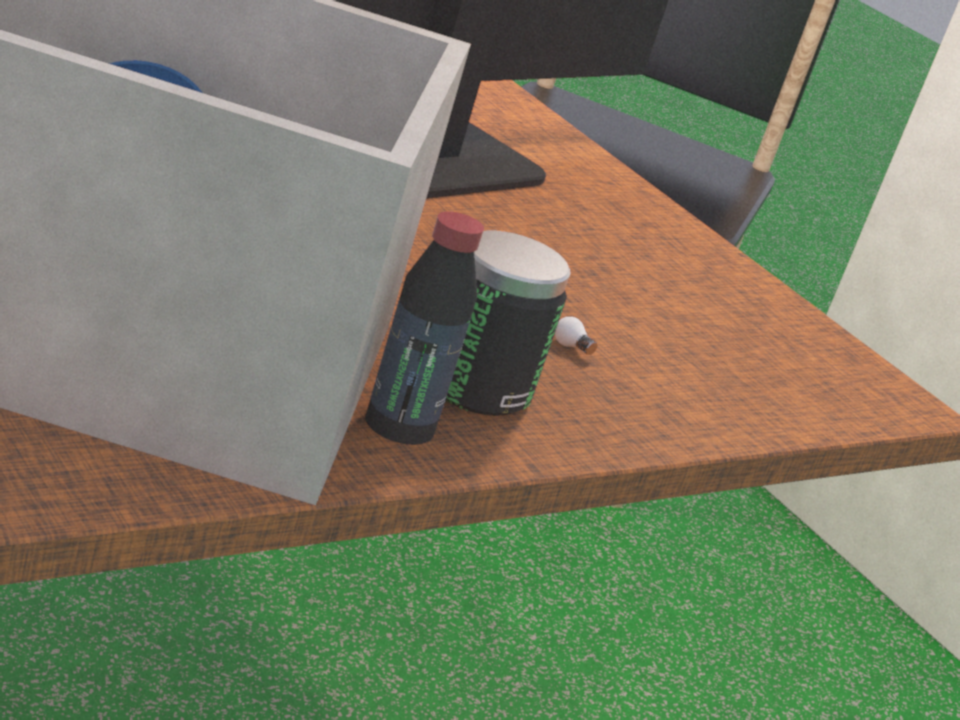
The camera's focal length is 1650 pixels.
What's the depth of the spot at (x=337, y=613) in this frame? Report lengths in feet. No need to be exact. 7 ft.
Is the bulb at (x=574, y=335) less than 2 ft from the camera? No.
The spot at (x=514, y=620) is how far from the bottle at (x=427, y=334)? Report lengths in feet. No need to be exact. 4 ft.
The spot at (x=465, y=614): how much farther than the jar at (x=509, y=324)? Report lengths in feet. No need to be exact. 4 ft.
